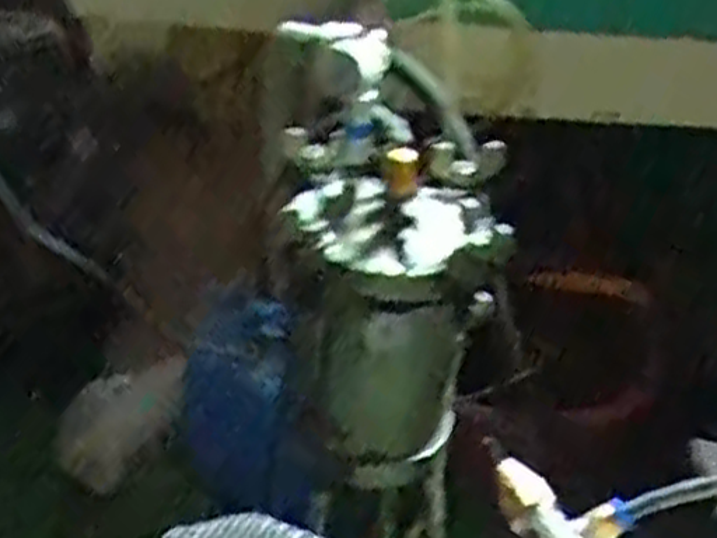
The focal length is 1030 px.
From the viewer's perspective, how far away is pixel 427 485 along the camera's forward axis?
1039mm

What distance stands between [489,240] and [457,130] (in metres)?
0.305

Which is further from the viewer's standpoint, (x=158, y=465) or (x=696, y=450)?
(x=158, y=465)

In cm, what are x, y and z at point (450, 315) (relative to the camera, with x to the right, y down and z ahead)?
(8.0, 4.1, 90.5)

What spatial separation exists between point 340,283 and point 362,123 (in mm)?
142

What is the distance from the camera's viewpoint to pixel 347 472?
40.87 inches

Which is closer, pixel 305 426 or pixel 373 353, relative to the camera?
pixel 373 353

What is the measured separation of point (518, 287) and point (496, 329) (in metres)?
0.067

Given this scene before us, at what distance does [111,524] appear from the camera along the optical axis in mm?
1396

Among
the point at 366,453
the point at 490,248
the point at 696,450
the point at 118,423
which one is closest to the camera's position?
the point at 490,248

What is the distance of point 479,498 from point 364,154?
0.711 metres

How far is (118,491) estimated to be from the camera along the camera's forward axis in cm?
141.1

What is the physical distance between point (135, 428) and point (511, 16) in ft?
2.402

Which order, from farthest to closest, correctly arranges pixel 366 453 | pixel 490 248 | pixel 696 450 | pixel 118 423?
pixel 118 423
pixel 696 450
pixel 366 453
pixel 490 248

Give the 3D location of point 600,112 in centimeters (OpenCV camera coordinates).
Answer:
(29.9, -19.4, 128.5)

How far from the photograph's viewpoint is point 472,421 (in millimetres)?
1447

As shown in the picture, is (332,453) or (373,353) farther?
(332,453)

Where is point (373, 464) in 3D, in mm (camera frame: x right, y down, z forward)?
(14, 192, 1010)

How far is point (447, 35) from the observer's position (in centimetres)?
105.0

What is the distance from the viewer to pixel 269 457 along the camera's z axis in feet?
3.730

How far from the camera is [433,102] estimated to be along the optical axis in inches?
43.86

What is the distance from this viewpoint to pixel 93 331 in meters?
1.368

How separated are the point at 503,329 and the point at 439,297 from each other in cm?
57.2
